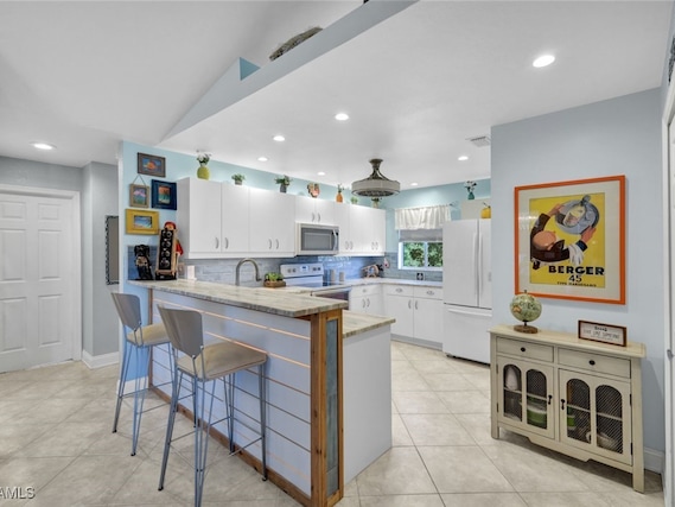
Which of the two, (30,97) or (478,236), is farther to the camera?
(478,236)

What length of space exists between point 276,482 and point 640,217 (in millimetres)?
2843

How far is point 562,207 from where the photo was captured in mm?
2491

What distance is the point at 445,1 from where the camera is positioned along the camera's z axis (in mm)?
1436

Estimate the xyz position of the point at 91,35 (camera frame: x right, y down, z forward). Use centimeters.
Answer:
(-149, -132, 201)

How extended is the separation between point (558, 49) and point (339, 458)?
8.13ft

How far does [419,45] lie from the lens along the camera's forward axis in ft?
5.63

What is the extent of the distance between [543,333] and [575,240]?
70cm

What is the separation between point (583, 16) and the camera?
4.96 feet

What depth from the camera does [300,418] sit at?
1874 mm

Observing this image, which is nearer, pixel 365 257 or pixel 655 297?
pixel 655 297

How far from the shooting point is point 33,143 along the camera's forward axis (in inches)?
129

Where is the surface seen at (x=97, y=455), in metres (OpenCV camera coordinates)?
(-1.63, 1.37, 2.25)

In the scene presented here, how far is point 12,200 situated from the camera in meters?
3.76

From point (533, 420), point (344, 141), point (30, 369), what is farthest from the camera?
point (30, 369)

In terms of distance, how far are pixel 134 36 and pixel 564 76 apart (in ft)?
8.63

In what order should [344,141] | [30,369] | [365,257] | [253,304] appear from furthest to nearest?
[365,257]
[30,369]
[344,141]
[253,304]

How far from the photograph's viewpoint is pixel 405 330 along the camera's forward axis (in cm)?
502

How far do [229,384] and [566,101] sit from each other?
3.04m

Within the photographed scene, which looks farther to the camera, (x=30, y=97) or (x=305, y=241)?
(x=305, y=241)

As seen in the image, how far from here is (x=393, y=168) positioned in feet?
13.9

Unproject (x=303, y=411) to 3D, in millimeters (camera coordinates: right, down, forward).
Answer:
(-193, 876, 1857)

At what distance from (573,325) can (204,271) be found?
11.9 ft
